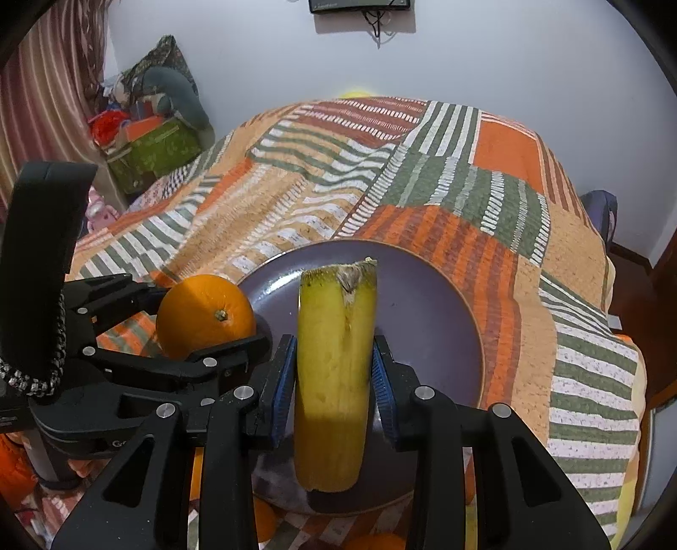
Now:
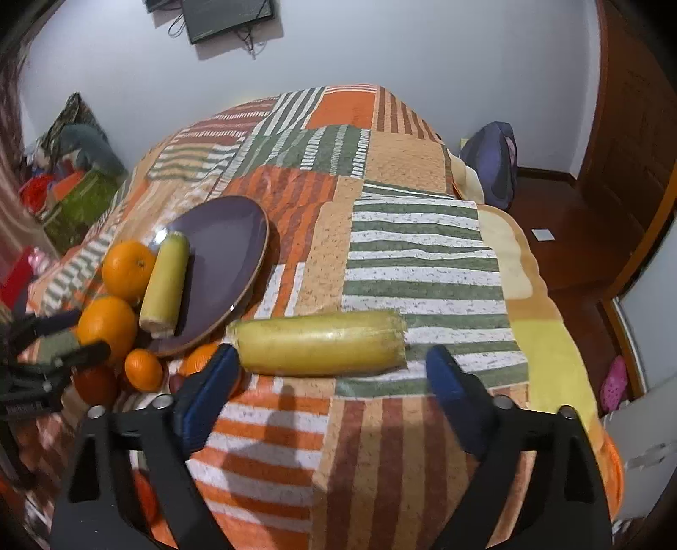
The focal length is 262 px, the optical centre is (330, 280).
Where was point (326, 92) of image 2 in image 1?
[483, 118]
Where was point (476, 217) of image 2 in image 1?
[634, 372]
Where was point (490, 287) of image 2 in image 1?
[624, 459]
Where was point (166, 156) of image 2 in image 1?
[279, 134]
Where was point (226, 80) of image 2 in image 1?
[343, 62]
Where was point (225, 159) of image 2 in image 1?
[370, 169]
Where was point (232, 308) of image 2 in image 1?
hidden
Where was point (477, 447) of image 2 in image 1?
on the gripper
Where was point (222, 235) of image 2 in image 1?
[391, 324]
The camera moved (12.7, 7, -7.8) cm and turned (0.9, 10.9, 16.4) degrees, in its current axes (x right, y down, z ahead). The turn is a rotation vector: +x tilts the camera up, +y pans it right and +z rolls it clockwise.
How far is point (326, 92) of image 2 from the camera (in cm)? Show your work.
In image 1: (483, 118)
Lens distortion: too large to triangulate
Depth by eye ≈ 48.0 cm
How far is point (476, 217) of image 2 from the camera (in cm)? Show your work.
In image 1: (634, 372)
Lens distortion: too large to triangulate
Depth by eye ≈ 22.5 cm
